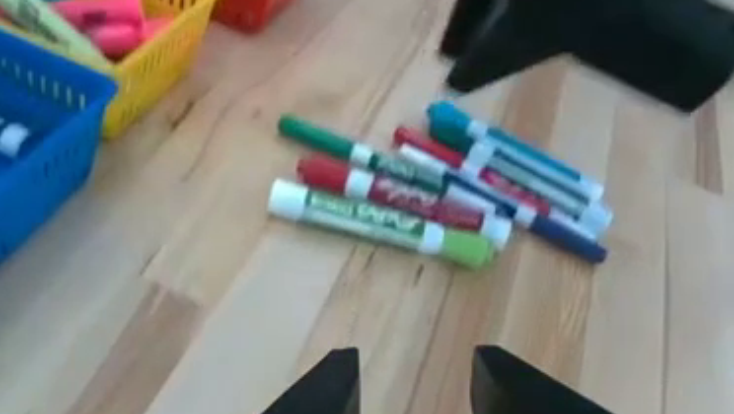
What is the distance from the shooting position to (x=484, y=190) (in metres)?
0.381

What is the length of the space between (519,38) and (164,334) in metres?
0.195

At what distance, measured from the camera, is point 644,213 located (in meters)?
0.417

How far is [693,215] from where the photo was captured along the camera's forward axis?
0.430 meters

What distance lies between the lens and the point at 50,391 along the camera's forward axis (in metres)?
0.246

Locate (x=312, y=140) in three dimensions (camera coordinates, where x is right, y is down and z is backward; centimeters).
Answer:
(-3.2, -3.8, -38.0)

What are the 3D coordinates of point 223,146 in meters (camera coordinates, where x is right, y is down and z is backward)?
(-0.081, -0.033, -0.367)

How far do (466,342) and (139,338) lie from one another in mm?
153

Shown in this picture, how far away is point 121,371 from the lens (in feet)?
0.849

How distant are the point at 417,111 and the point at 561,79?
0.145 meters

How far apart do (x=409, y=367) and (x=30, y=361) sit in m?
0.162

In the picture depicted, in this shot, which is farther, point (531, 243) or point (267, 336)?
point (531, 243)

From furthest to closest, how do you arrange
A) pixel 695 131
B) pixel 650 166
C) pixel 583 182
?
1. pixel 695 131
2. pixel 650 166
3. pixel 583 182

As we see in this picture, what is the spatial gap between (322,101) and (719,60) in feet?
0.853

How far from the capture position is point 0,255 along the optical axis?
0.277m

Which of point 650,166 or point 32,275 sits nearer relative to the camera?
point 32,275

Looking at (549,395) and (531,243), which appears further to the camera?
(531,243)

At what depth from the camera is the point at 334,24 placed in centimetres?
48.7

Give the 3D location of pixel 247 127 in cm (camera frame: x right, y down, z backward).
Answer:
(-7.1, -4.6, -38.4)

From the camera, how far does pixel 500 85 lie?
483 millimetres

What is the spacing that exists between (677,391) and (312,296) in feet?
0.637

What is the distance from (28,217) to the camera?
28.4 centimetres

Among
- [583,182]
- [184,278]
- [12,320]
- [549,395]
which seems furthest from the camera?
[583,182]
